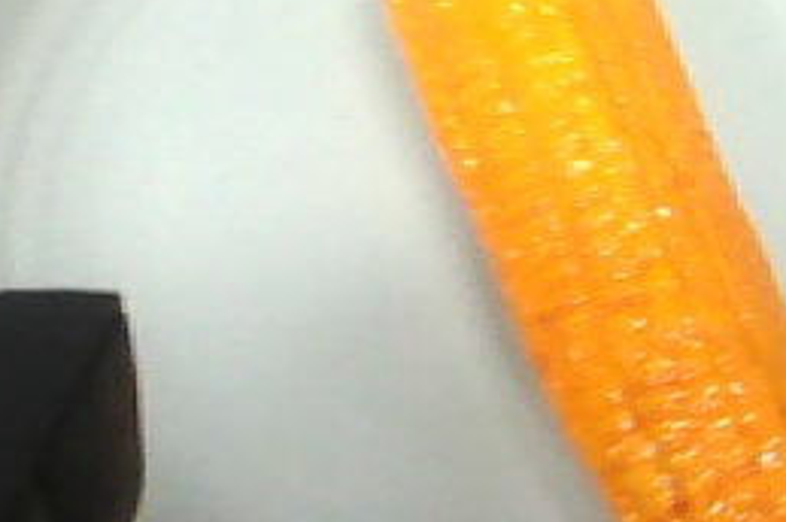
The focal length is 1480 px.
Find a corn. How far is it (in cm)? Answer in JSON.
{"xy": [608, 277], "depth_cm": 24.1}
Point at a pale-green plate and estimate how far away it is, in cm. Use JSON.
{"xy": [201, 92], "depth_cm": 28.0}
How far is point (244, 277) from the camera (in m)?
0.27
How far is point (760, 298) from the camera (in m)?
0.25
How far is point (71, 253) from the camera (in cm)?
25.9
